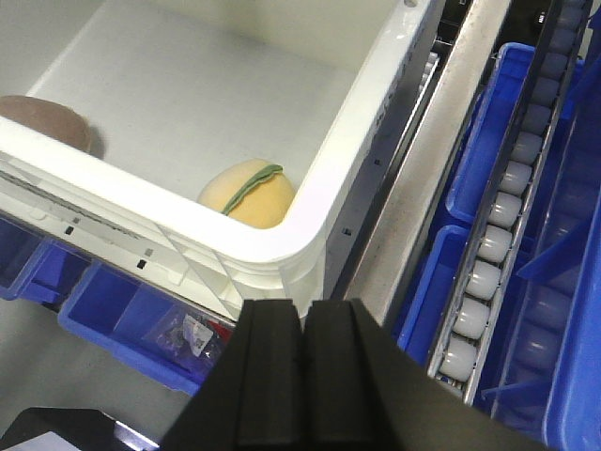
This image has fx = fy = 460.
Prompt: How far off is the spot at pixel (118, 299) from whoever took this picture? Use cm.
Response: Estimated at 87.1 centimeters.

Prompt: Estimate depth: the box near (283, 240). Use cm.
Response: About 19.1 centimeters from the camera.

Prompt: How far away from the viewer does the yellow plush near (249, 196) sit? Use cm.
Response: That's 36.9 centimeters.

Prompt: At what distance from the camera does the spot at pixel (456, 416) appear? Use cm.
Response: 7.0 centimeters or so.

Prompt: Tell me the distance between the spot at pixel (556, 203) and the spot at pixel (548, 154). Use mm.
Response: The distance is about 90 millimeters.

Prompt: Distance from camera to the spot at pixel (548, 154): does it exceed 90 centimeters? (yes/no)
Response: no

